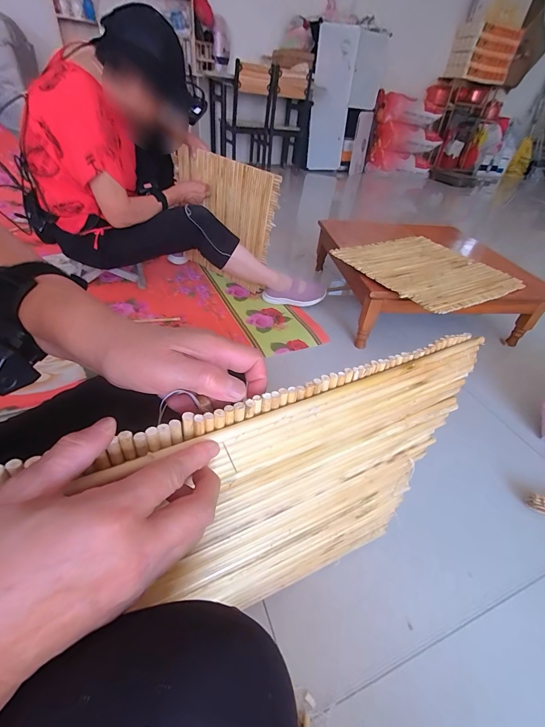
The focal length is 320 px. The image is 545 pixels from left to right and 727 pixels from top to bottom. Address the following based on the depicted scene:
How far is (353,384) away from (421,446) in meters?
0.23

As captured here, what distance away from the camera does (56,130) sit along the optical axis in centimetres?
82.6

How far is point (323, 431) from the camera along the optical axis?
0.29m

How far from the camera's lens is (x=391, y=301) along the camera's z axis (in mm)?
999

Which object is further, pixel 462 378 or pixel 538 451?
pixel 538 451

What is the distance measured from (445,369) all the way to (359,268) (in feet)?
2.64

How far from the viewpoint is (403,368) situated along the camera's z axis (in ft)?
0.99

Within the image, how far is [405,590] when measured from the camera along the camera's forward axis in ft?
1.89

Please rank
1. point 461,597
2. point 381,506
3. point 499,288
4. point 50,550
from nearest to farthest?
point 50,550 → point 381,506 → point 461,597 → point 499,288

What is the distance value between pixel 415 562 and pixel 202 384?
0.63 m

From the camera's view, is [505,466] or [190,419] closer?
[190,419]

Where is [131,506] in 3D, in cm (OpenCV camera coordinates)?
(-6.8, 6.9, 15.6)

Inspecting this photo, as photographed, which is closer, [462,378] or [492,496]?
[462,378]

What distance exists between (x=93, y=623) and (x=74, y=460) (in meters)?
0.08

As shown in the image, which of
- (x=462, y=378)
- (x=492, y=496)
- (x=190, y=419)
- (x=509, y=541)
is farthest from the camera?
(x=492, y=496)

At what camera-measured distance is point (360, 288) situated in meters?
1.03

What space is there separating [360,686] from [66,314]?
64.3 centimetres

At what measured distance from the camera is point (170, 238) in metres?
1.13

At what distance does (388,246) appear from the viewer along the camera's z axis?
1.24m

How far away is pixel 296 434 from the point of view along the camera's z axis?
0.27m

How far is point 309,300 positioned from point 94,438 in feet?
3.75

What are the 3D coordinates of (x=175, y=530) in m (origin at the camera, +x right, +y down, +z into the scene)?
(-0.051, 0.088, 0.169)

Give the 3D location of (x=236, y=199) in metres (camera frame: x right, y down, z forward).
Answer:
(-0.133, -0.604, 1.181)
